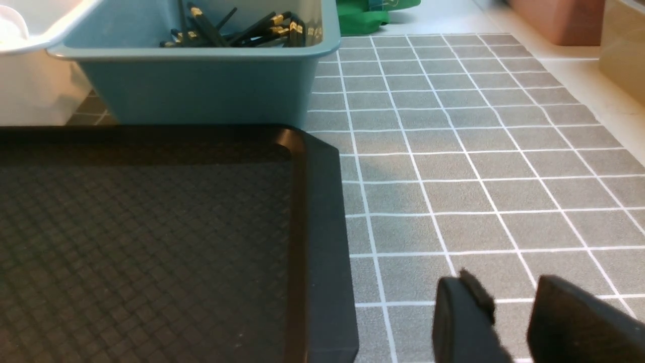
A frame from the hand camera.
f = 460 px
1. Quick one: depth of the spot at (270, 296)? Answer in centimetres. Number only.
29.1
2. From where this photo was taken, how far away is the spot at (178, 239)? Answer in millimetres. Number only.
331
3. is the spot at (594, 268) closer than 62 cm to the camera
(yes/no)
Yes.
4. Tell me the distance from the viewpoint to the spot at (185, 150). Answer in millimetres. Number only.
415
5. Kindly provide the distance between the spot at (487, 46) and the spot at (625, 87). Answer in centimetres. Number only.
18.3
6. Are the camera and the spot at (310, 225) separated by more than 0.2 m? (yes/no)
Yes.
